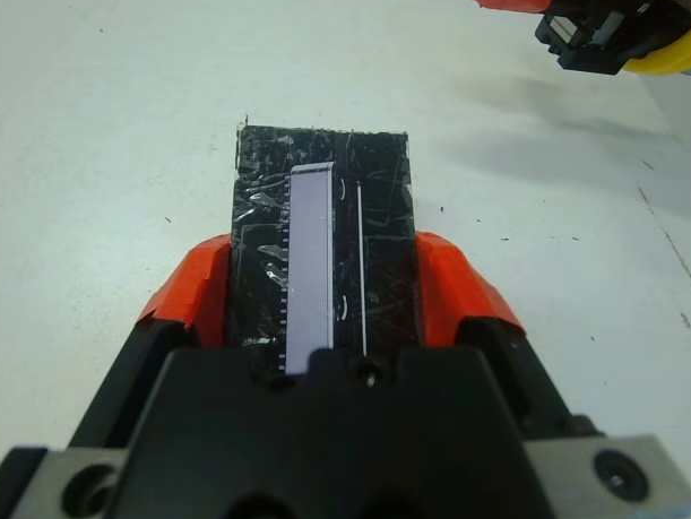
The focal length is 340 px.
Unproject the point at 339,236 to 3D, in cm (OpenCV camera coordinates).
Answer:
(-0.2, -0.7, 11.1)

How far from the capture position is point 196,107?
16.3 cm

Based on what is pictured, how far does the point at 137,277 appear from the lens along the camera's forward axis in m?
0.116

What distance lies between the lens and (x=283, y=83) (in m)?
0.185

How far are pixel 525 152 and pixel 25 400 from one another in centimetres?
24.0

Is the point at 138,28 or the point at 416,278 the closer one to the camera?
the point at 416,278

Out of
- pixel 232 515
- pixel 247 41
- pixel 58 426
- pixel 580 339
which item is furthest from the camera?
pixel 247 41

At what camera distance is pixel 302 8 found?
226mm

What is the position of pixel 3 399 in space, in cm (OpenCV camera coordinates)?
(-10.0, 4.1, 9.0)

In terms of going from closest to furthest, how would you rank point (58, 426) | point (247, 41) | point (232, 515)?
point (232, 515), point (58, 426), point (247, 41)

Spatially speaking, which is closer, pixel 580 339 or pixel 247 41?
pixel 580 339

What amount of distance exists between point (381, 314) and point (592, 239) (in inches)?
5.11

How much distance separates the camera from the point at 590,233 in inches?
6.82

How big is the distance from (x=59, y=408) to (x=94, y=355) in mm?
17

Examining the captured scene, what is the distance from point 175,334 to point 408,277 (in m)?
0.069

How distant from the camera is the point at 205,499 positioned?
3.9 centimetres

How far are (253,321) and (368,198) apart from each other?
5.6 cm

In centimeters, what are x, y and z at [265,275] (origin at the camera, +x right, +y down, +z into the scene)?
(-2.5, 0.5, 10.6)

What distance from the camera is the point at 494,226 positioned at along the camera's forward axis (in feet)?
0.534

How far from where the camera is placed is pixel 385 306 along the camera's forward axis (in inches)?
4.14

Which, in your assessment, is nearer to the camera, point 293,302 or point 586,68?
point 293,302

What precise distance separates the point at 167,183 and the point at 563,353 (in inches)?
6.79

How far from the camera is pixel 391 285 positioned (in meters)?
0.108
